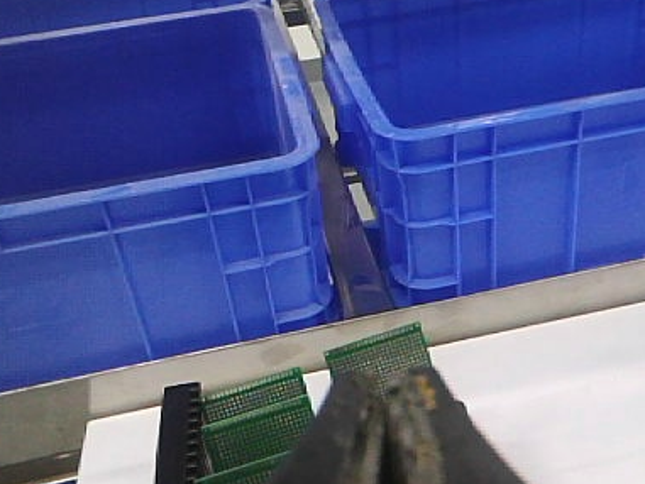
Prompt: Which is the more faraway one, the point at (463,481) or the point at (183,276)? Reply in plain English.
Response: Comparing the point at (183,276) and the point at (463,481), the more distant object is the point at (183,276).

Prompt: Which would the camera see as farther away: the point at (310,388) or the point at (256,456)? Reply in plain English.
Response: Of the point at (310,388) and the point at (256,456), the one sitting further away is the point at (310,388).

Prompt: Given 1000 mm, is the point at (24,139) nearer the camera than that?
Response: Yes.

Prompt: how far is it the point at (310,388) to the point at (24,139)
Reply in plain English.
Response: The direct distance between the point at (310,388) and the point at (24,139) works out to 404 mm.

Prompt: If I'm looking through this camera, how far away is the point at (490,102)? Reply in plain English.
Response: The camera is separated from the point at (490,102) by 878 mm.

